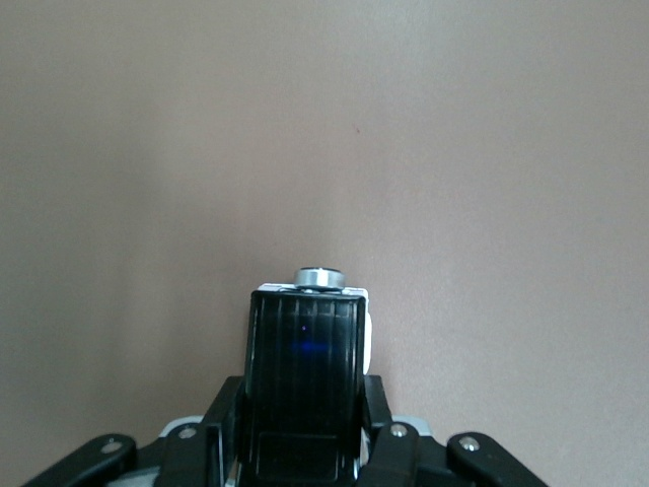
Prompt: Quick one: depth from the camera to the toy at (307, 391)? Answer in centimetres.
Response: 13.5 centimetres.

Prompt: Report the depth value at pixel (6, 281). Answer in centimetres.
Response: 19.3 centimetres.

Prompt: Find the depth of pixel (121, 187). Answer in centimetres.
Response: 20.3 centimetres.

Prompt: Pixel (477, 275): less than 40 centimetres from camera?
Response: Yep.

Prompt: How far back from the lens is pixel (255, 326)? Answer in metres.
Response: 0.138 metres.

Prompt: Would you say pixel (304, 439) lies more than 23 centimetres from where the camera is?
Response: Nope.

